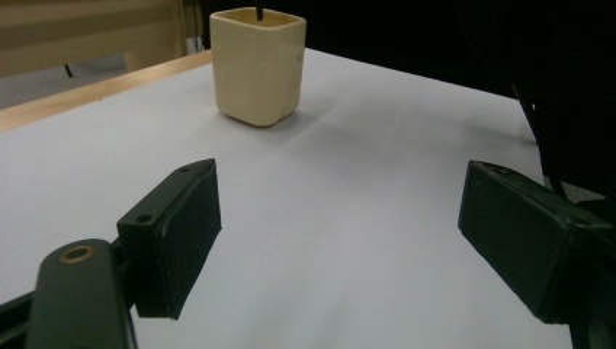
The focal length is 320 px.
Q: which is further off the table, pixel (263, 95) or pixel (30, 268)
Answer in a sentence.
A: Of pixel (263, 95) and pixel (30, 268), pixel (263, 95) is higher.
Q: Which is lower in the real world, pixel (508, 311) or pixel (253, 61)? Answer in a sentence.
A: Of pixel (508, 311) and pixel (253, 61), pixel (508, 311) is lower.
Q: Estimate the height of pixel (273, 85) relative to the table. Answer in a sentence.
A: Measured up from the table, pixel (273, 85) is at 5.2 cm.
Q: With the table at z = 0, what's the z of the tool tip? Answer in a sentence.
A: To bring its tips level with the table, the hand must descend 11.2 cm.
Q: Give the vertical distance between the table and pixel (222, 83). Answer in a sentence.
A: Measured up from the table, pixel (222, 83) is at 4.4 cm.
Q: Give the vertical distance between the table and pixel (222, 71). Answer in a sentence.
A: Measured up from the table, pixel (222, 71) is at 5.8 cm.
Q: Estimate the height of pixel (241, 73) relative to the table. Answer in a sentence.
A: Measured up from the table, pixel (241, 73) is at 6.1 cm.
